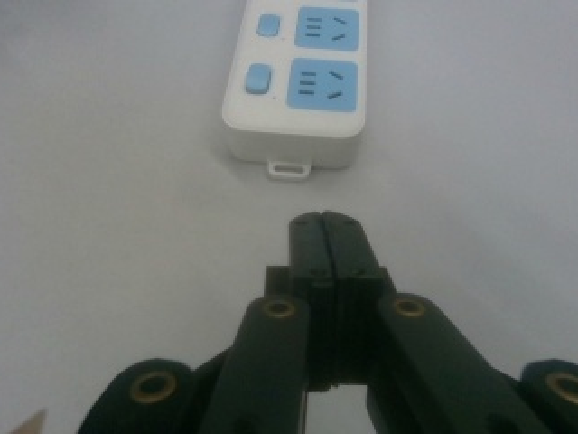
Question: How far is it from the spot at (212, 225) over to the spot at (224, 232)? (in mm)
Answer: About 8 millimeters.

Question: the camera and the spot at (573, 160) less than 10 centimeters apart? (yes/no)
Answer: No.

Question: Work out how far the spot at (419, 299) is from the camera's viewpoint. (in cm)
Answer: About 7.5 centimeters.

